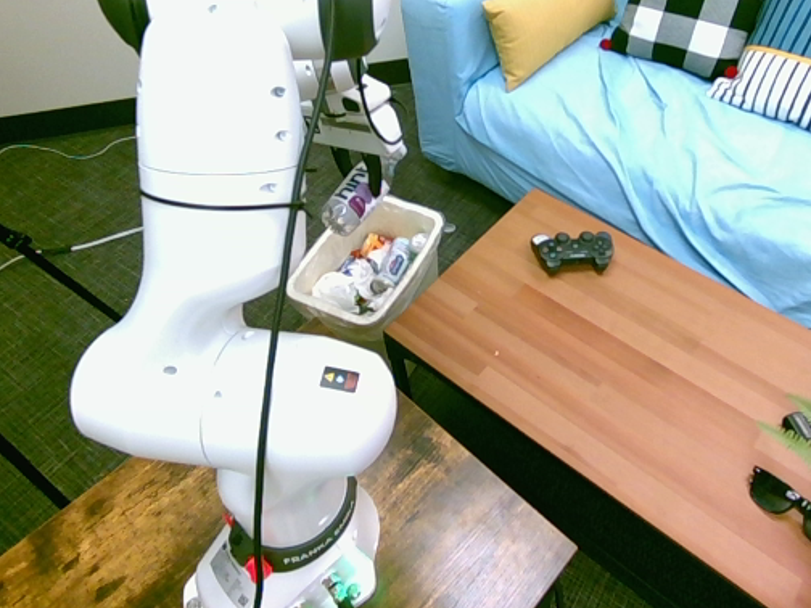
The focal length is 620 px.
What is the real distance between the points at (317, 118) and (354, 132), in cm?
8.4
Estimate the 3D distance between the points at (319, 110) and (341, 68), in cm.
15.8
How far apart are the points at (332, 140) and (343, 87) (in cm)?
20.2
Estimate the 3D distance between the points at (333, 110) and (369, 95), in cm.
6.1
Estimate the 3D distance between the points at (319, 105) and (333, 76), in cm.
13.9
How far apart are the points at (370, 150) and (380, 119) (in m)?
0.07
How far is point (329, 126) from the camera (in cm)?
104.2
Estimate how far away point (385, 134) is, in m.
0.98
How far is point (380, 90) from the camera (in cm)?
98.1
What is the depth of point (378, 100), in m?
0.96
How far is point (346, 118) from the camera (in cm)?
100.1
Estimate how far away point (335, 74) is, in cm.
85.4
